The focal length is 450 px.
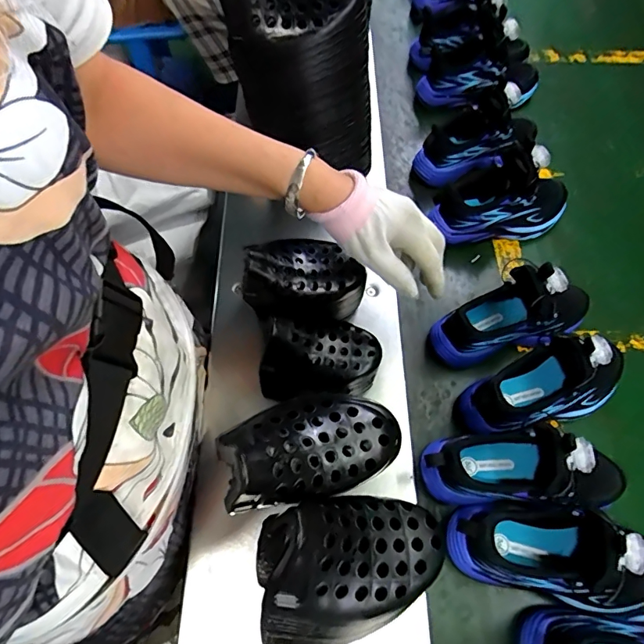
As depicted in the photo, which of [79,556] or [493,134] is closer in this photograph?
[79,556]

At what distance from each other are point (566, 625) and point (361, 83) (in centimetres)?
61.8

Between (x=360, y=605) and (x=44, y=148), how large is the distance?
1.088 ft

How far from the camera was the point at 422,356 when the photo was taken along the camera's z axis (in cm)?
58.1

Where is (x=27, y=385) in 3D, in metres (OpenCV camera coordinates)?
(-0.127, 0.027, 0.195)

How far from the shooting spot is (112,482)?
0.282 meters

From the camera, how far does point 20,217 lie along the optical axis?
0.178m

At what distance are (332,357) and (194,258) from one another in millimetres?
448

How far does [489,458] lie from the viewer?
1.631ft

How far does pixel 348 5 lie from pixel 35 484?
519mm

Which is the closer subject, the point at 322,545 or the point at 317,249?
the point at 322,545

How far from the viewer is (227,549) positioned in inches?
17.98

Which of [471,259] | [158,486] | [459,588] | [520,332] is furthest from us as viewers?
[471,259]

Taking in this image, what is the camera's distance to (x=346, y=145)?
61.1cm

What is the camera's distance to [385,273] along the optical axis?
39.9cm

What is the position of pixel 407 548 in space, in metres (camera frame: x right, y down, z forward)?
(0.064, 0.169, 0.336)

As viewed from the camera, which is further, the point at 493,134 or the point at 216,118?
the point at 493,134

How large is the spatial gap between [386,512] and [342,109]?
0.482 m

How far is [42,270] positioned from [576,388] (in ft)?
1.537

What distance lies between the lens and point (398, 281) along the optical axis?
0.401 m

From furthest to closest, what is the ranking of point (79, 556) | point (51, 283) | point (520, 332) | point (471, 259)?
1. point (471, 259)
2. point (520, 332)
3. point (79, 556)
4. point (51, 283)

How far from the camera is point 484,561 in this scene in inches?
16.85

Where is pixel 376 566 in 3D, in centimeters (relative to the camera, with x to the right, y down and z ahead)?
(3.9, 17.5, 32.3)
